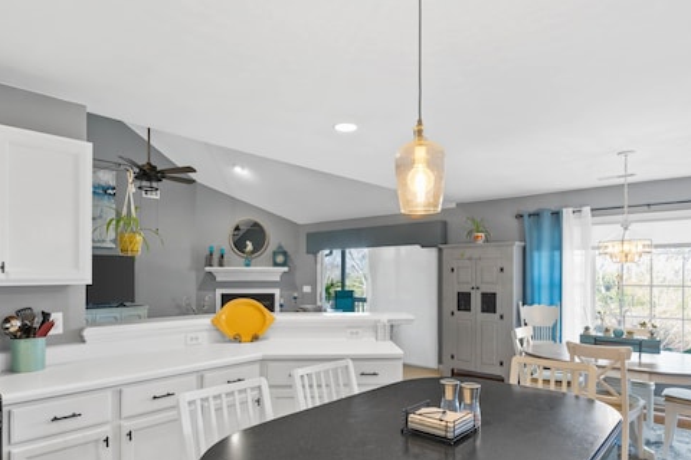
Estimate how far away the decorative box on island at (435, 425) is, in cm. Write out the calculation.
Edges: (404, 419), (476, 430)
Real size ≈ 23.2 cm
Size in the image = √((476 − 404)² + (430 − 419)²) = 73 px
Focal length ≈ 450 px
Distance = focal length × real size / size in the image = 450 × 23.2 / 73 = 143.0 cm
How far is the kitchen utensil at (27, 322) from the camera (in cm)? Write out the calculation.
Edges: (24, 307), (30, 337)
Real size ≈ 15.9 cm
Size in the image = √((30 − 24)² + (337 − 307)²) = 31 px
Distance = focal length × real size / size in the image = 450 × 15.9 / 31 = 230.8 cm
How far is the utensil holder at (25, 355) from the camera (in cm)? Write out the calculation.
Edges: (10, 355), (46, 355)
Real size ≈ 18.2 cm
Size in the image = 46 − 10 = 36 px
Distance = focal length × real size / size in the image = 450 × 18.2 / 36 = 227.5 cm
